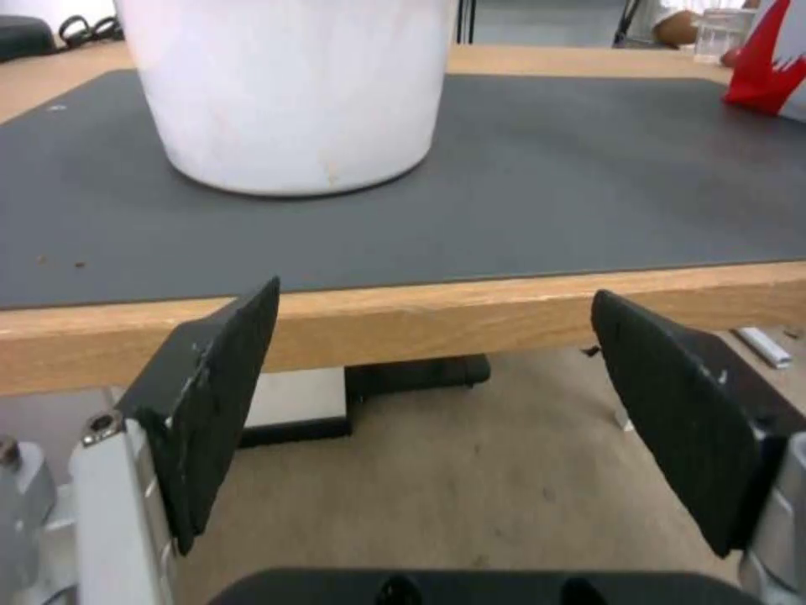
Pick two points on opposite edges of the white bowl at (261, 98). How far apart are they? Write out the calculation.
Real size ≈ 18.8 cm
Opposite edges: (145, 98), (440, 98)
Apparent size = 440 - 145 = 295 px
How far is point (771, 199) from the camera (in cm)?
28.1
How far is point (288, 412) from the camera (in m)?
1.117
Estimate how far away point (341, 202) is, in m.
0.254
